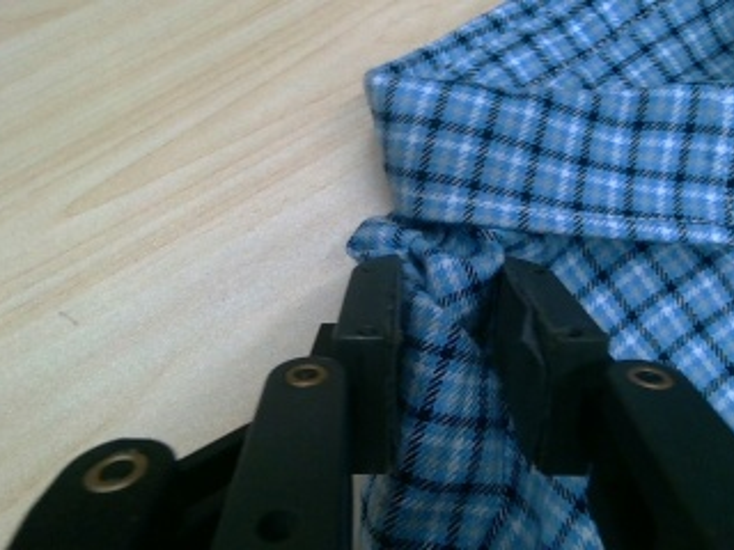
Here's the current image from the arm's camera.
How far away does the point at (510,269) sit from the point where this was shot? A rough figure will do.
That's 9 cm.
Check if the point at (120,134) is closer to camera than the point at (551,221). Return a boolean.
false
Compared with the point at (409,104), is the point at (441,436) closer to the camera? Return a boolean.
true
